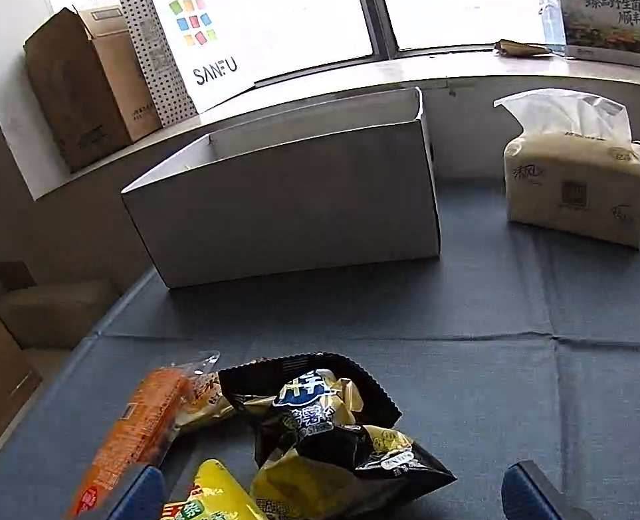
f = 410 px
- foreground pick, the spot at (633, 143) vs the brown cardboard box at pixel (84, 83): the spot at (633, 143)
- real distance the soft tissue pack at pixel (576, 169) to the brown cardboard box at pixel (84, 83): 940 millimetres
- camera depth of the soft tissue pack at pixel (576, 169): 294 millimetres
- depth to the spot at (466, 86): 442 millimetres
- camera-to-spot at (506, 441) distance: 178 millimetres
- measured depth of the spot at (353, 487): 150 millimetres
